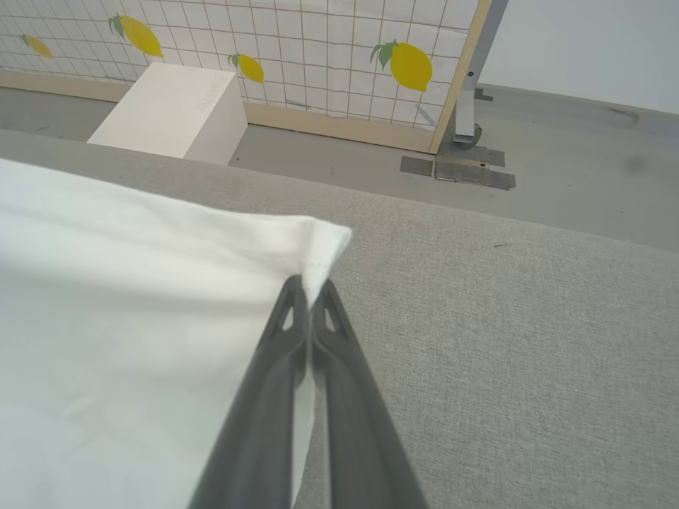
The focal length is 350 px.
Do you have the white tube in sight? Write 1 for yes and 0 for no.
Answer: 0
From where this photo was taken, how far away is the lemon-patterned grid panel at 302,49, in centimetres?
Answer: 68.5
